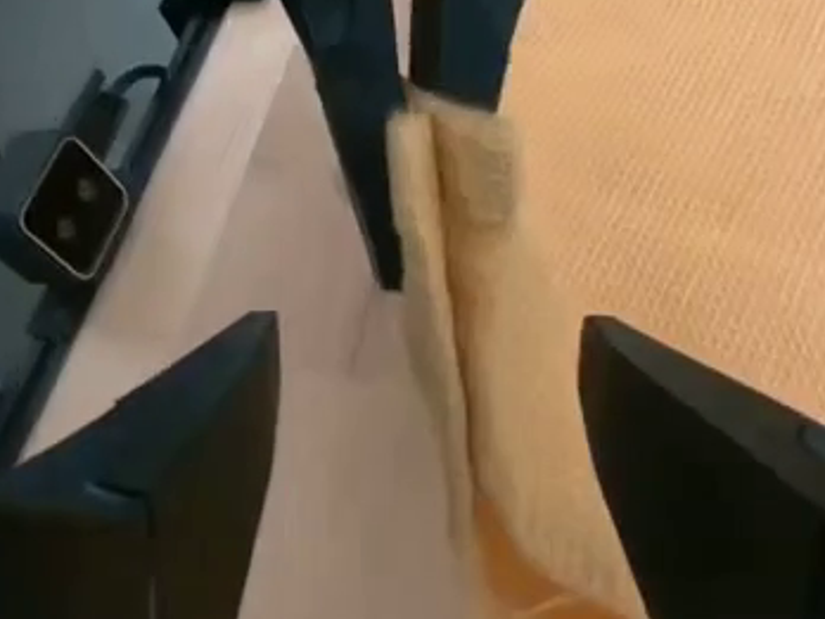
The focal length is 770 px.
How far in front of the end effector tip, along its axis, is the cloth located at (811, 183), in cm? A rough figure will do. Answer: 14
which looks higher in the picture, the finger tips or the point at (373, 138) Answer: the point at (373, 138)
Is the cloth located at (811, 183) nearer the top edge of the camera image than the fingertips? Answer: yes
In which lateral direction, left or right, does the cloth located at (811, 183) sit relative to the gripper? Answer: right
